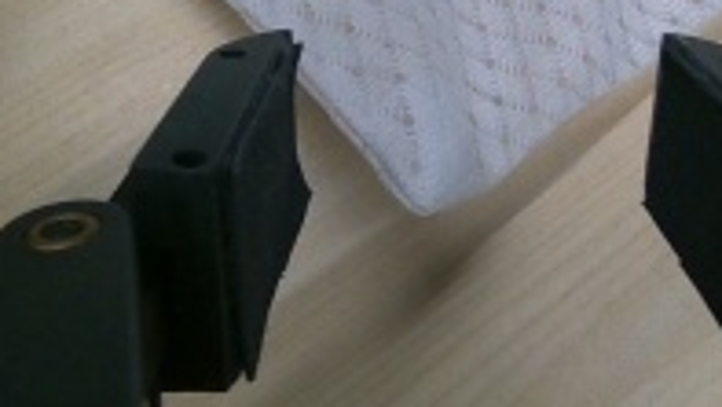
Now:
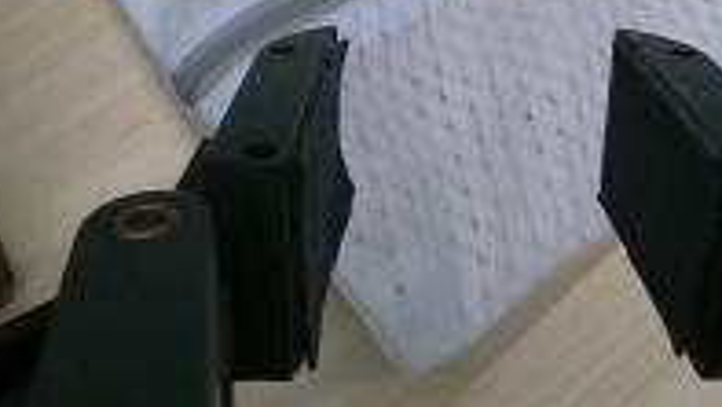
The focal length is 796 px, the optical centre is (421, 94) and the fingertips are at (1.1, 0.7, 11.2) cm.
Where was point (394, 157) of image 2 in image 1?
out of view
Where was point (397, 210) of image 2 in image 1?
[403, 39]
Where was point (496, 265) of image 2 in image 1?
[516, 106]
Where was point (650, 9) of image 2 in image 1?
out of view
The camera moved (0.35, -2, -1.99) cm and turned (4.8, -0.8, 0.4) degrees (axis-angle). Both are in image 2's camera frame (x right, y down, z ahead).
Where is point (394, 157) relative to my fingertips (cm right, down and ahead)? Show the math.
Same point in image 1: out of view, so can't triangulate
Depth by eye ≈ 16.8 cm
Right of the camera = (x - centre x) * depth / focal length = (394 - 421) * 16.8 / 796 = -0.6 cm
Down from the camera = (y - centre y) * depth / focal length = (157 - 94) * 16.8 / 796 = 1.3 cm
From the fingertips = (right, down, depth) - fingertips = (-0.6, 1.3, 16.8) - (1.1, 0.7, 11.2) = (-1.7, 0.6, 5.6) cm
Between the fingers? no
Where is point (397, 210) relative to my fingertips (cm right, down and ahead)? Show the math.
Same point in image 1: (403, 39)
Lens distortion: small
With the camera's turn undone = (403, 39) rotated by (-4.8, 0.8, -0.4) degrees = (414, 106)
Shift in y = 106 - 210 = -104 px
Pixels from centre = 106 - 94 = 12 px
Depth = (focal length * move down - pixels from centre * move ahead) / shift = (796 * (-2) - 12 * (-1.99)) / (-104) = (-1592 - (-23.88)) / (-104) = -1568.12 / (-104) = 15.1 cm
Right of the camera = (x - centre x) * depth / focal length = (397 - 421) * 15.1 / 796 = -0.5 cm
Down from the camera = (y - centre y) * depth / focal length = (210 - 94) * 15.1 / 796 = 2.2 cm
From the fingertips = (right, down, depth) - fingertips = (-0.5, 2.2, 15.1) - (1.1, 0.7, 11.2) = (-1.6, 1.5, 3.9) cm
Between the fingers? no
